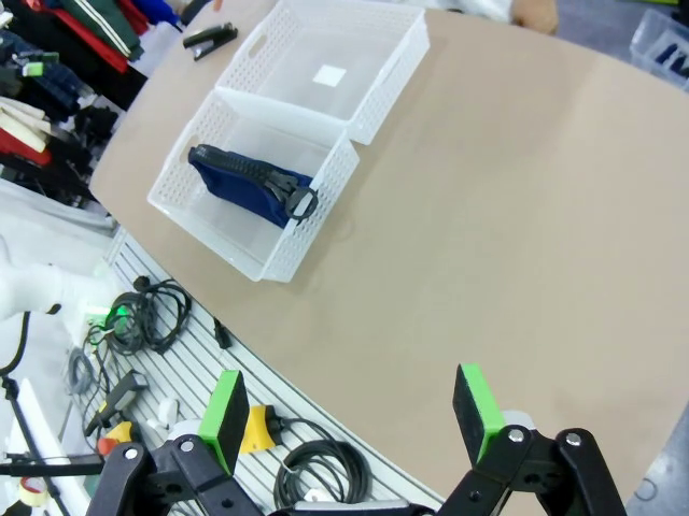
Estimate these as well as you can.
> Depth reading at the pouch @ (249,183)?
It's roughly 0.49 m from the lens.
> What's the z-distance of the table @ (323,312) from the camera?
It's about 0.48 m away.
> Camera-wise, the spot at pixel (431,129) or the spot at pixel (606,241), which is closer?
The spot at pixel (606,241) is the nearer one.
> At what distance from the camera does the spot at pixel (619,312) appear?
0.34 m, roughly.
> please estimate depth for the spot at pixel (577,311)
It's about 0.36 m away.
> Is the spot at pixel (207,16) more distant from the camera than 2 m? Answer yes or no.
No
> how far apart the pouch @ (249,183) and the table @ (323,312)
Just about 0.19 m.
